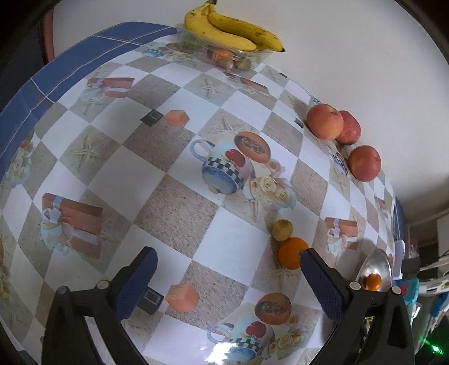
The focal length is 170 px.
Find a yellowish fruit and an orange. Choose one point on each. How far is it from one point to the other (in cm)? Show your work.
Yellowish fruit: at (283, 228), depth ≈ 17.5 cm
Orange: at (289, 254), depth ≈ 16.5 cm
Difference in the image plane ≈ 2.7 cm
Depth difference = 17.5 - 16.5 = 1.0 cm
Straight-line distance = √(difference in the image plane² + depth difference²) = √(2.7² + 1.0²) = 2.9 cm
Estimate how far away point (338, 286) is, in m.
0.064
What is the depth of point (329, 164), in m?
0.261
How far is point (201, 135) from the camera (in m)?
0.197
